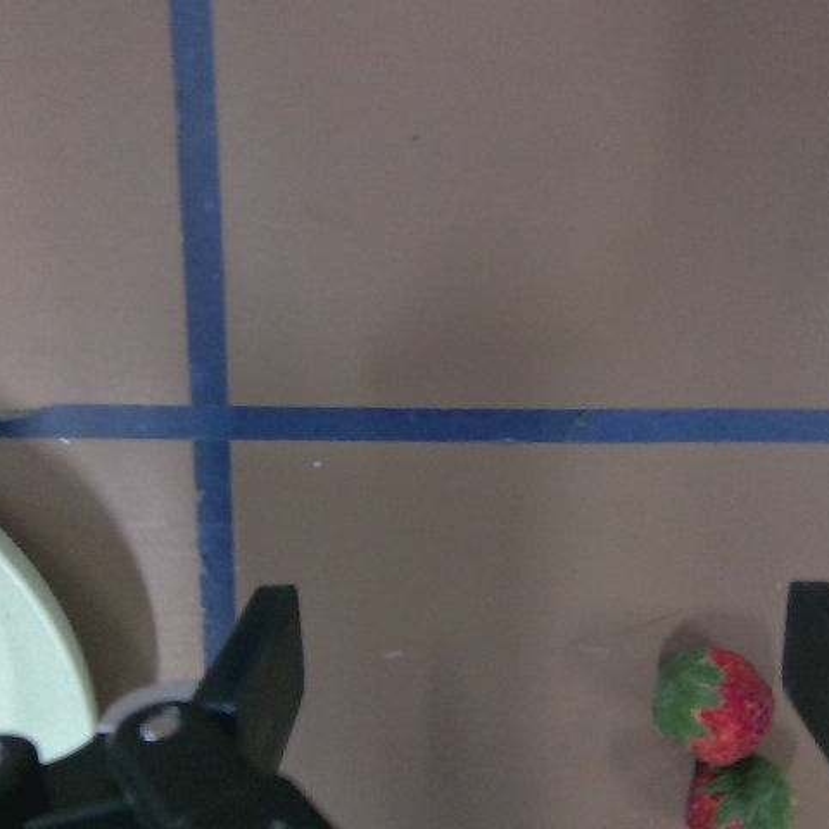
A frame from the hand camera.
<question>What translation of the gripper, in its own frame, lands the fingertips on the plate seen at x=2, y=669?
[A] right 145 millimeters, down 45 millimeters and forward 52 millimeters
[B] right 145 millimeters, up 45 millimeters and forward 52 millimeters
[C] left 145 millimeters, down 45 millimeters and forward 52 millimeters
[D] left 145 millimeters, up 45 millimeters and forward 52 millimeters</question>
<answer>C</answer>
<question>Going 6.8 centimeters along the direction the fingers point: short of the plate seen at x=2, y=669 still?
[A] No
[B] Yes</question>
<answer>A</answer>
